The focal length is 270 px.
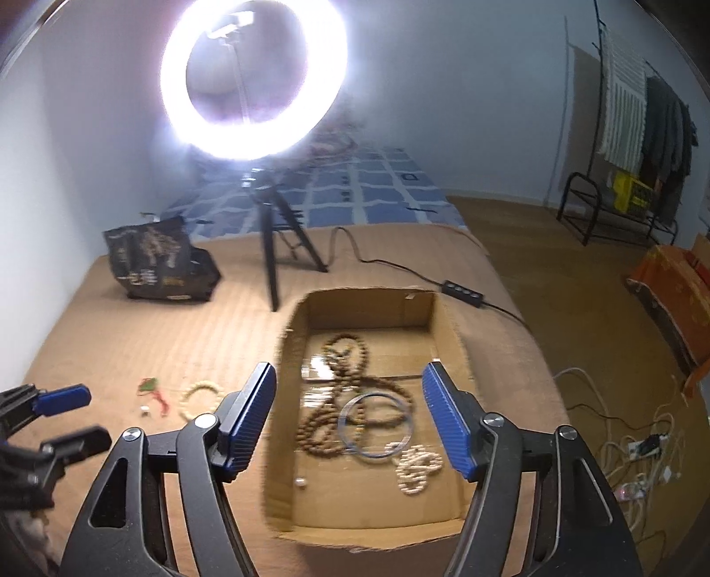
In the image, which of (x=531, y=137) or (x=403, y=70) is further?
(x=531, y=137)

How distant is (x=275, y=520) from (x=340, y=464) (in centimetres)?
8.8

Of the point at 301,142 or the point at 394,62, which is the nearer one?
the point at 301,142

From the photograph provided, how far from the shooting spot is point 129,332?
360 millimetres

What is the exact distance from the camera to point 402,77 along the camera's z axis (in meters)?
1.132

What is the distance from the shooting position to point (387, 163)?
3.516ft

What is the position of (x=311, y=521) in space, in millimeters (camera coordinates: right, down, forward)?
(-33, 200, 179)

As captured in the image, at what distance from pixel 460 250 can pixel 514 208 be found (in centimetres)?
141.7

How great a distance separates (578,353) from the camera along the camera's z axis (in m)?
0.663

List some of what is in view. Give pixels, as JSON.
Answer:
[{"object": "shallow brown cardboard box", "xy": [278, 373]}]

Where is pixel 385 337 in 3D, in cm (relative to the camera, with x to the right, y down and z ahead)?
(4.6, 5.4, 33.8)

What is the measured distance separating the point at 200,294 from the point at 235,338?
11.8 centimetres

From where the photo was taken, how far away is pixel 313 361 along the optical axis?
314 mm

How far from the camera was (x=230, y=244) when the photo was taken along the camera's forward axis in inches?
21.85

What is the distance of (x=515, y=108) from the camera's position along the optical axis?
1.169 meters

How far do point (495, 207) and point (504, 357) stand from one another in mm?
1525

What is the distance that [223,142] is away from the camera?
294 mm

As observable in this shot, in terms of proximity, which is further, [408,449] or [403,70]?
[403,70]
